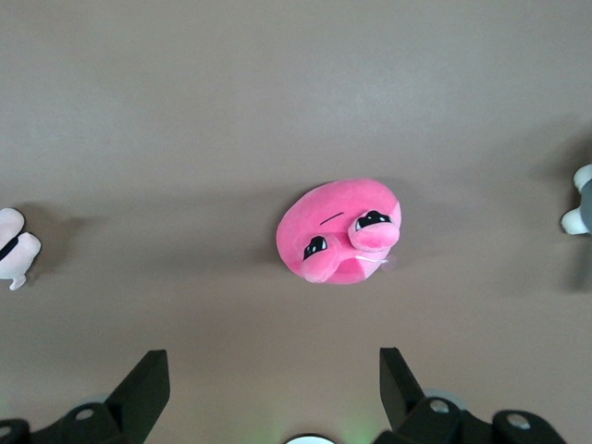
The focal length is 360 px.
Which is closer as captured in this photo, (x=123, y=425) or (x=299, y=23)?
(x=123, y=425)

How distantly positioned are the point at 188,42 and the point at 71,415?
1.878ft

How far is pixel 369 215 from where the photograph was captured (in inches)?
17.04

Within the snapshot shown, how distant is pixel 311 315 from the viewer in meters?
0.643

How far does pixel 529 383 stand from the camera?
648mm

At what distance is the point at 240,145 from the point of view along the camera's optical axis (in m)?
0.583

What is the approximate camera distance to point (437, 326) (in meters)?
0.634

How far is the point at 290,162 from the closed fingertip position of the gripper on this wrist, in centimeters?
45.0

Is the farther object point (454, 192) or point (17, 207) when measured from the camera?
point (17, 207)

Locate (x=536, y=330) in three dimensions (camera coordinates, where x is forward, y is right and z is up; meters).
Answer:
(0.625, 0.419, -0.189)

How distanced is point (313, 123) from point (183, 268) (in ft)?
1.107

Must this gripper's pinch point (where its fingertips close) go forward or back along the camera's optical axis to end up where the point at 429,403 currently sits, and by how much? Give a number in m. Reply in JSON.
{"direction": "back", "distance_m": 0.058}

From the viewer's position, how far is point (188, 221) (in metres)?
0.617

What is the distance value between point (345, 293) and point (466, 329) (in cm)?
22.6

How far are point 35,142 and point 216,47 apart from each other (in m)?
0.350

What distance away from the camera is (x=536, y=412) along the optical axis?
2.165 feet

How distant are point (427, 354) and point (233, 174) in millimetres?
472

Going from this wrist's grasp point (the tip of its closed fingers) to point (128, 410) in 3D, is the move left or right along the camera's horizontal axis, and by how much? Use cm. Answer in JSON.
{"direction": "left", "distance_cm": 4.4}

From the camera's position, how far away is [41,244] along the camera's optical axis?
0.641 metres

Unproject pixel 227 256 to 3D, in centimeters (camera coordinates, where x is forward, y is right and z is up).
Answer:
(62.7, -12.4, -5.8)

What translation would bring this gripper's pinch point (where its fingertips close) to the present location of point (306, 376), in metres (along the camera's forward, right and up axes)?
(0.508, 0.027, -0.229)

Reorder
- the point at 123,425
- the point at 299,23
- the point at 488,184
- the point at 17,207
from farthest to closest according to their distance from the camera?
1. the point at 17,207
2. the point at 488,184
3. the point at 299,23
4. the point at 123,425

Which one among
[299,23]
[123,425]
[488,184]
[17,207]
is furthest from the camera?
[17,207]

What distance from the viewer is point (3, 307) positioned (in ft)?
2.216

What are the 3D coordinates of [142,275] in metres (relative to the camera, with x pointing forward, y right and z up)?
(0.644, -0.280, -0.093)

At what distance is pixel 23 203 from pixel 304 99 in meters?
0.524

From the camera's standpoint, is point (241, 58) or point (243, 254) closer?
point (241, 58)
